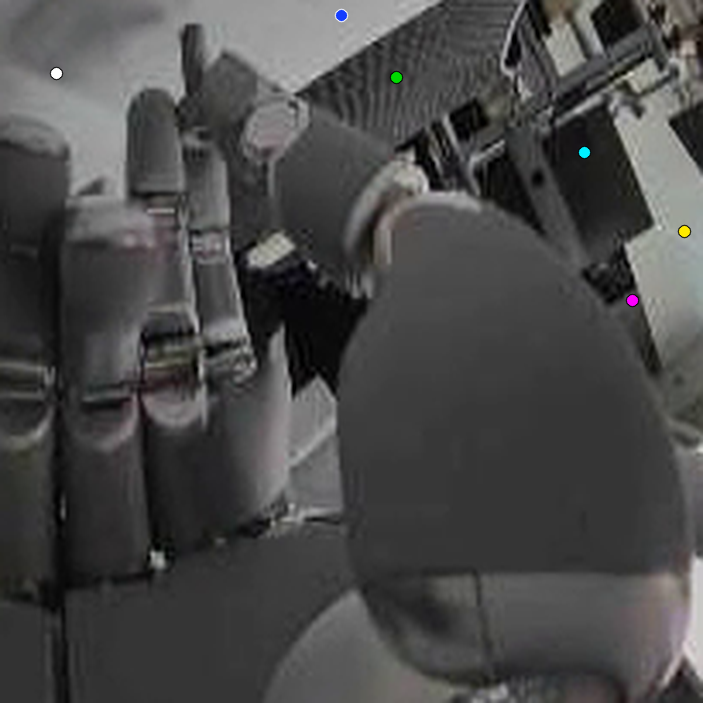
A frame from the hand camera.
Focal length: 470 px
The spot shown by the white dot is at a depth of 0.104 m.
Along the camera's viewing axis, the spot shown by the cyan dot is 1.129 m out.
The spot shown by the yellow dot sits 3.087 m from the camera.
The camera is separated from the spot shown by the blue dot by 0.179 m.
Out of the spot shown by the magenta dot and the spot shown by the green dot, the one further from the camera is the spot shown by the magenta dot.
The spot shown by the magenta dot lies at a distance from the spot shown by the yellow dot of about 0.655 m.
